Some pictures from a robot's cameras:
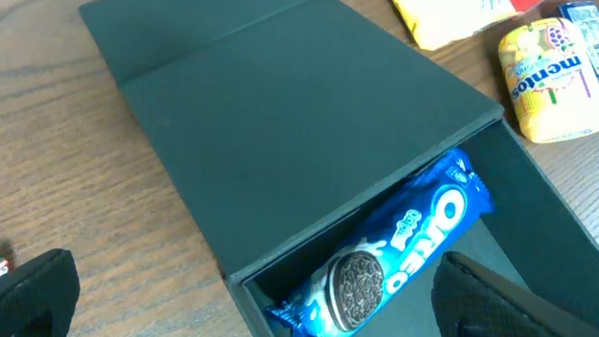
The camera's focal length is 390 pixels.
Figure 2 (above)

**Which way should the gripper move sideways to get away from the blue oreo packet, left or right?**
left

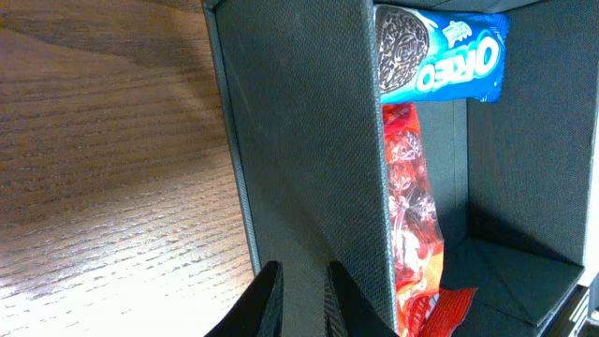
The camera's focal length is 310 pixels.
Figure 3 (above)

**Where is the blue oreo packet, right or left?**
right

